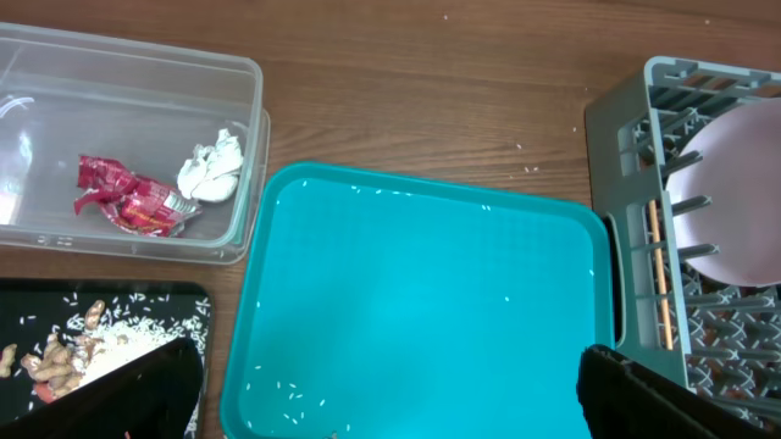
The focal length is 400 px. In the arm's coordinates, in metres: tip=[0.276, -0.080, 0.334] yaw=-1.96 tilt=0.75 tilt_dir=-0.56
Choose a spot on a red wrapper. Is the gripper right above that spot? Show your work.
Red wrapper: at (144, 206)
Where the gripper would land: (338, 338)
Offset right in the picture ≈ -0.208 m
Offset up in the picture ≈ 0.130 m
Picture right, in the arm's axes = (cos(yaw), sin(yaw)) = (cos(-1.96), sin(-1.96)) = (-0.379, -0.925)
Picture up, in the arm's axes = (-sin(yaw), cos(yaw)) = (0.925, -0.379)
Move = offset right * picture right + offset up * picture up = -0.208 * (-0.379, -0.925) + 0.130 * (0.925, -0.379) = (0.199, 0.143) m
Goal = tip + move = (0.276, -0.080) + (0.199, 0.143) = (0.475, 0.063) m
Length of the move = sqrt(0.199^2 + 0.143^2) = 0.245 m
Lined up (within 0.02 m)? 0.245 >= 0.02, so no
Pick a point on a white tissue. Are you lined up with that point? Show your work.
White tissue: at (208, 181)
Where the gripper would land: (338, 338)
Offset right in the picture ≈ -0.141 m
Offset up in the picture ≈ 0.154 m
Picture right, in the arm's axes = (cos(yaw), sin(yaw)) = (cos(-1.96), sin(-1.96)) = (-0.379, -0.925)
Picture up, in the arm's axes = (-sin(yaw), cos(yaw)) = (0.925, -0.379)
Move = offset right * picture right + offset up * picture up = -0.141 * (-0.379, -0.925) + 0.154 * (0.925, -0.379) = (0.196, 0.072) m
Goal = tip + move = (0.276, -0.080) + (0.196, 0.072) = (0.472, -0.008) m
Length of the move = sqrt(0.196^2 + 0.072^2) = 0.209 m
Lined up (within 0.02 m)? 0.209 >= 0.02, so no
